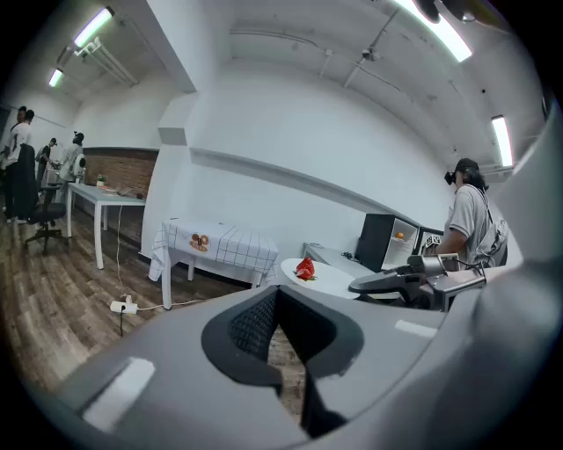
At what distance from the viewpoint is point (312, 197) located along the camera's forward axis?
4.425 feet

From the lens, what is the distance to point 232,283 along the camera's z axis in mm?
1435

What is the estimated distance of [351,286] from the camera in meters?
0.182

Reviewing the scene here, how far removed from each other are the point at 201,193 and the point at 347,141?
1.637 m

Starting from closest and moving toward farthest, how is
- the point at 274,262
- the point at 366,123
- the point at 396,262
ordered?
the point at 274,262 → the point at 396,262 → the point at 366,123

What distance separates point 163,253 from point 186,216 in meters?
0.715

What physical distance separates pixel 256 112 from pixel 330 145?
824 millimetres

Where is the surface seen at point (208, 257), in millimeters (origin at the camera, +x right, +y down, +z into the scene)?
(-448, 208, 739)

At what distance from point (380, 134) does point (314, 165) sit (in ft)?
3.396

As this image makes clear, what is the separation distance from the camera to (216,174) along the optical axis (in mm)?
1252

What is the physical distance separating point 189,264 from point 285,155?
1.490 m

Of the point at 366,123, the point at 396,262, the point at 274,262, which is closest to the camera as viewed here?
the point at 274,262

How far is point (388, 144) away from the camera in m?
1.233

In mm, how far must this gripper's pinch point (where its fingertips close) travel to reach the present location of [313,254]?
1127

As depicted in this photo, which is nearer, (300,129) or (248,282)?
(300,129)

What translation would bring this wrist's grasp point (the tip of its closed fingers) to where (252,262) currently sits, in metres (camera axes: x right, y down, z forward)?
(-0.195, 0.190, 0.683)

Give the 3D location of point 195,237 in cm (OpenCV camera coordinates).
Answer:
(-51.6, 8.6, 70.8)

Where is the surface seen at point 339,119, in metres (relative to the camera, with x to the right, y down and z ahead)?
(0.621, -1.140, 1.159)

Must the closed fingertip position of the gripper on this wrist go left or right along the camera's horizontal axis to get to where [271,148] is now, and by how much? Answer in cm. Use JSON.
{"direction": "left", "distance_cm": 10.9}

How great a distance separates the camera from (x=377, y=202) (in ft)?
4.278

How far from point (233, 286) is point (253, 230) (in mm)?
722

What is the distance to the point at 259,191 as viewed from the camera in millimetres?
1305

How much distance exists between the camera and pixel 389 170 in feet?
4.157

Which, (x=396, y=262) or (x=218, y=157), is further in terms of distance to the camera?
(x=218, y=157)

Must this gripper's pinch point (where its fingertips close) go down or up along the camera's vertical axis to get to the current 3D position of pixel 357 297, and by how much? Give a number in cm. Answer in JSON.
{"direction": "down", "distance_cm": 5.9}

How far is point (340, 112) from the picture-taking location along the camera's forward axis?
1.151 metres
